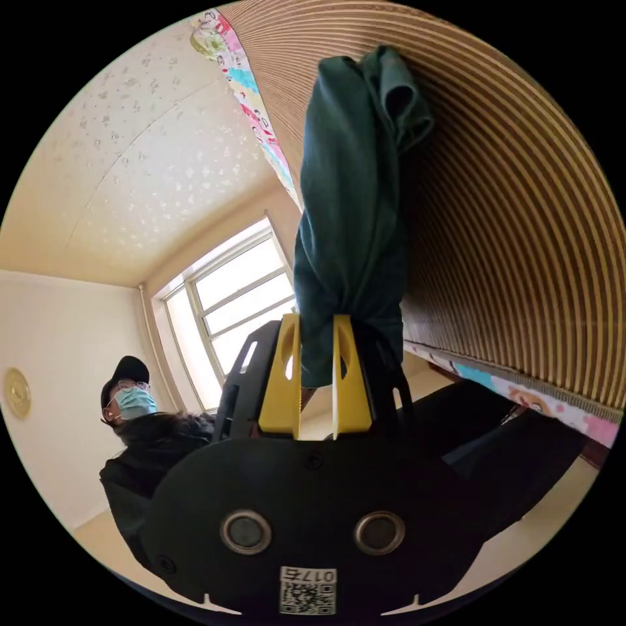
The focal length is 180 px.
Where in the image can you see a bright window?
(240, 293)

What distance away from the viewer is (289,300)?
1.847 meters

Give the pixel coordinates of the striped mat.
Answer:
(521, 227)

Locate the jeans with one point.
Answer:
(351, 208)
